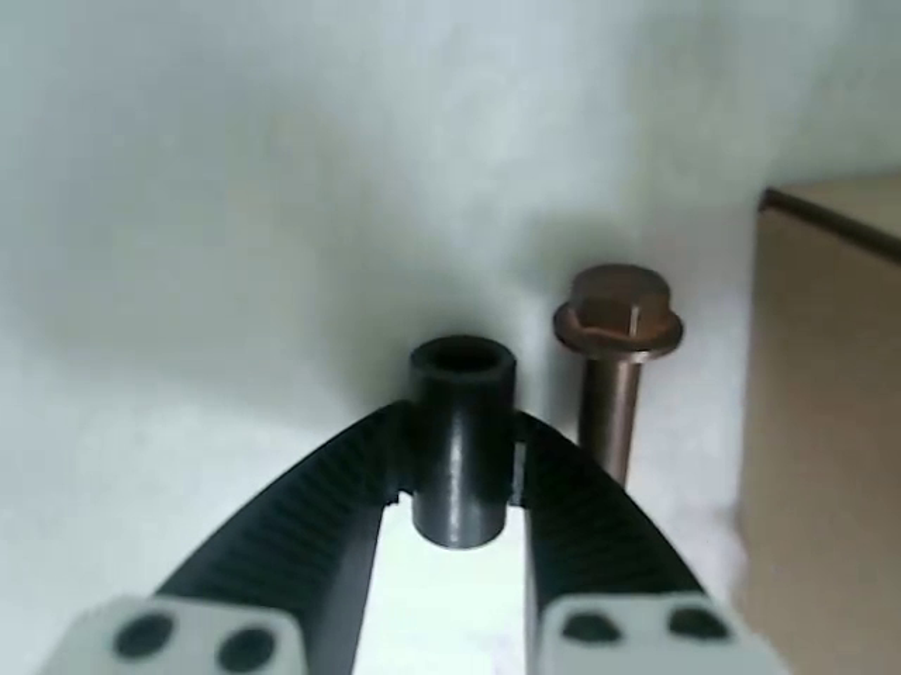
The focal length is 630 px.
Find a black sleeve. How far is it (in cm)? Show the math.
Position in the image: (461, 480)
Edges: (463, 335), (463, 549)
Apparent size = 549 - 335 = 214 px
Physical size ≈ 4.4 cm
Distance from the camera = focal length · physical size / apparent size = 630 · 4.4 / 214 = 13.0 cm
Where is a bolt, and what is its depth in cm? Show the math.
Position in the image: (618, 369)
Edges: (578, 427), (641, 267)
Apparent size = √((641 - 578)² + (427 - 267)²) = 172 px
Physical size ≈ 3.6 cm
Distance from the camera = focal length · physical size / apparent size = 630 · 3.6 / 172 = 13.2 cm
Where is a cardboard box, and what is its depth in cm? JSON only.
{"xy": [831, 423], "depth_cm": 11.9}
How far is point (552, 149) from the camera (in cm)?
11.8
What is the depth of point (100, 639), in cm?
7.2
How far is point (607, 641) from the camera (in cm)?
7.4
